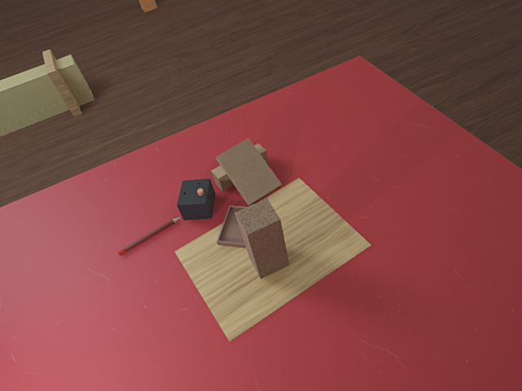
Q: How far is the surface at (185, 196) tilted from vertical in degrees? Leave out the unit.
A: 89
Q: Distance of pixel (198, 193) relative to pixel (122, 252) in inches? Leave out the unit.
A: 7.6
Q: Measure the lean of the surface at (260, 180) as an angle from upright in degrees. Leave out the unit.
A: 61
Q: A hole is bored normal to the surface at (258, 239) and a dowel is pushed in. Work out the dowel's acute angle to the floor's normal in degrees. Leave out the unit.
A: 90
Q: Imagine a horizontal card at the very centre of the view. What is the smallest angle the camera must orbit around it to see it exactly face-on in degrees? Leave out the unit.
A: 42
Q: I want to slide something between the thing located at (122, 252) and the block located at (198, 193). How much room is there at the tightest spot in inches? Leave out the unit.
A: 0.3
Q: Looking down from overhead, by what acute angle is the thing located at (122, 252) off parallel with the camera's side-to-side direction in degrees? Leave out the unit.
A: 34
